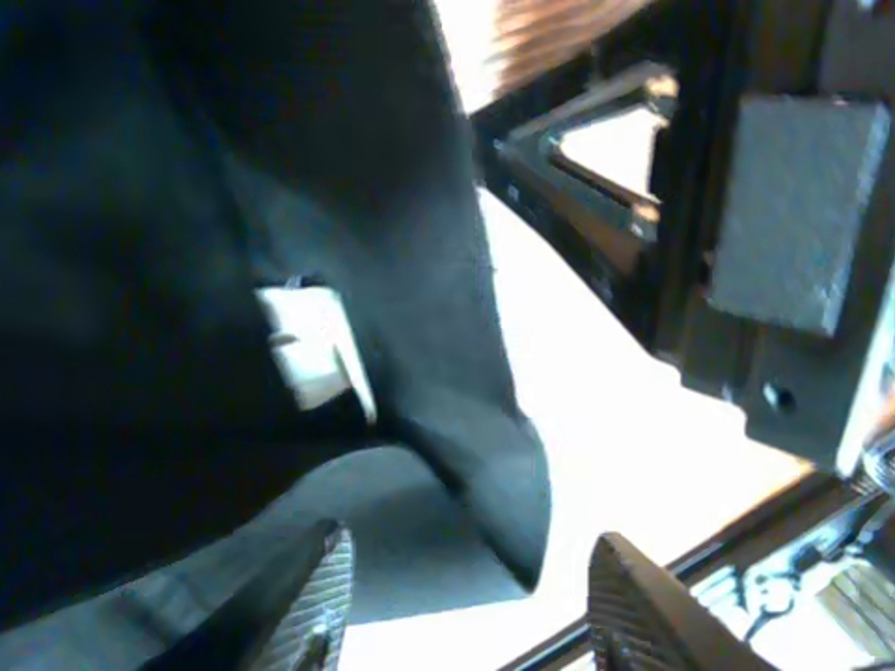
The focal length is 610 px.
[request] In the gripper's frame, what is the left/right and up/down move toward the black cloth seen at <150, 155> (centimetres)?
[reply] 7.4 cm to the left, then 4.9 cm up.
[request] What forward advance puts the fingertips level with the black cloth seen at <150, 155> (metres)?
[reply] 0.073 m.
